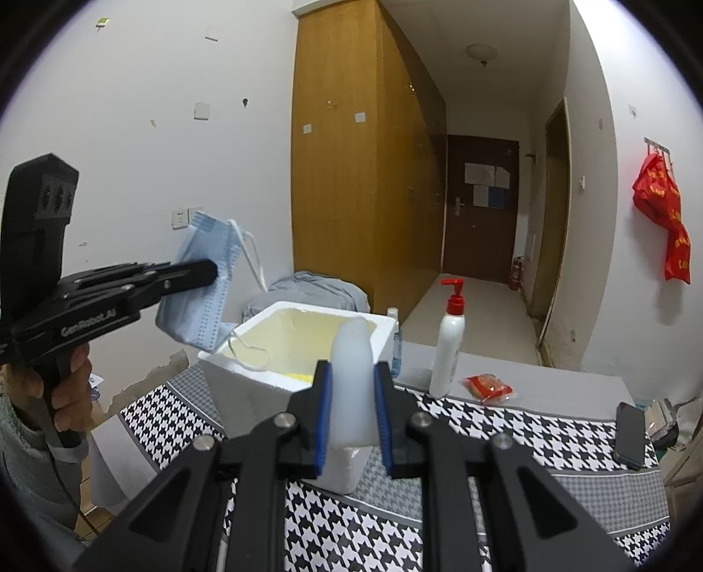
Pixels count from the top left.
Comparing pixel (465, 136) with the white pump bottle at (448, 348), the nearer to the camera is the white pump bottle at (448, 348).
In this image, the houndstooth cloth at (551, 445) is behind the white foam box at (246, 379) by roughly 55 millimetres.
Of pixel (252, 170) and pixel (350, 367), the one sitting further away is pixel (252, 170).
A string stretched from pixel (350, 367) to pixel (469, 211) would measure 3864 millimetres.
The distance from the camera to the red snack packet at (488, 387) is 402 millimetres.
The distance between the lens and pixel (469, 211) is 3382 millimetres.
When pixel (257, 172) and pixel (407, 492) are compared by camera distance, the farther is pixel (257, 172).
